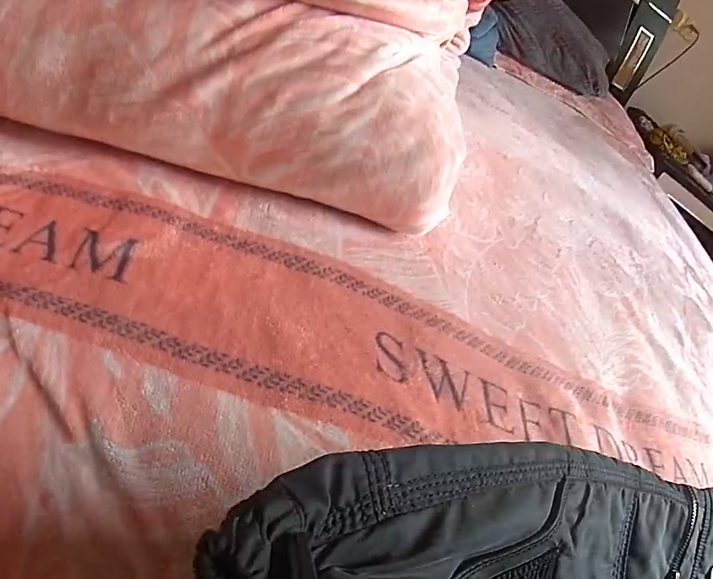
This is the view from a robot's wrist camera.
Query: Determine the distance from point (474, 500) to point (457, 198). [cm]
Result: 44.7 cm
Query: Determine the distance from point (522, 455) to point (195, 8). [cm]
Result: 37.3 cm
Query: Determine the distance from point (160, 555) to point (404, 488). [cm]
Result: 13.3 cm
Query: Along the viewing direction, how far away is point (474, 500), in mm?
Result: 169 mm
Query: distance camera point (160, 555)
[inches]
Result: 8.2 in
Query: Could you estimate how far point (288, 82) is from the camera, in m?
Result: 0.374 m
